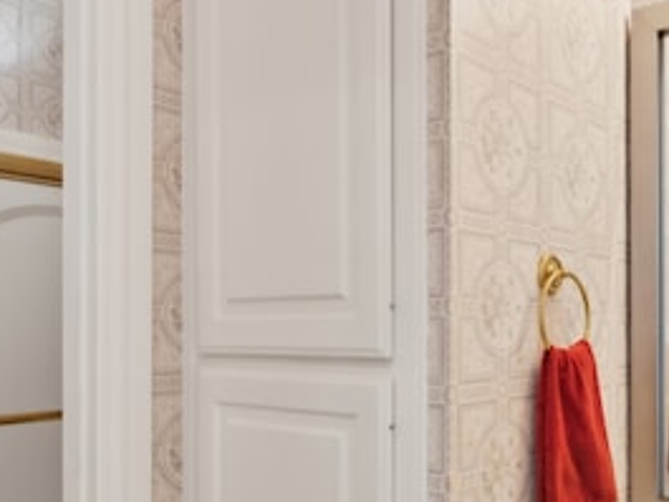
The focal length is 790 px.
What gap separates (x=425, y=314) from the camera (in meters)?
1.03

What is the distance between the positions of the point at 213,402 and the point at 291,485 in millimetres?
216

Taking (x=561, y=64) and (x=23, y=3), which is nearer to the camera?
(x=561, y=64)

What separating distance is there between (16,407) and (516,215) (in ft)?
6.20

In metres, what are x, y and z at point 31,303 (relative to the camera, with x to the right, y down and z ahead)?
(-0.87, 0.17, 2.59)

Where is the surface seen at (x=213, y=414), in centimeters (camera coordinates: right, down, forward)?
(-19, 26, 131)

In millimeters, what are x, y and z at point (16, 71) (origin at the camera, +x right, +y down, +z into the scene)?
(-879, -499, 2614)

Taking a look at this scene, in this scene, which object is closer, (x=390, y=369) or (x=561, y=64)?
(x=390, y=369)

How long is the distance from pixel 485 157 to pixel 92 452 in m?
0.72

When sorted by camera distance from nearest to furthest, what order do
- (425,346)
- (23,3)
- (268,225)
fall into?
(425,346), (268,225), (23,3)

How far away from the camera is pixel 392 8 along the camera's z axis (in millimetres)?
1113

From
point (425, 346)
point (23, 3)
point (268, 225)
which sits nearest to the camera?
point (425, 346)

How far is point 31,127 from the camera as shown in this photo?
2631 mm

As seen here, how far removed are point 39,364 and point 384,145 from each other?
182 cm

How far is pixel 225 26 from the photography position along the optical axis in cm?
135

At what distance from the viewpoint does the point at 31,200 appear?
2600mm

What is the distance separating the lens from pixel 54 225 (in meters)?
2.64

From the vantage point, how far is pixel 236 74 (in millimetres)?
1329

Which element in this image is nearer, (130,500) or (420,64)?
(420,64)

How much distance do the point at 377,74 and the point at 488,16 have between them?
17cm

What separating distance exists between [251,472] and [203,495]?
0.13 meters

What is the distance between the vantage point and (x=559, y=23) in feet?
4.12

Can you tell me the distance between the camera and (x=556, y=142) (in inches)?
48.4
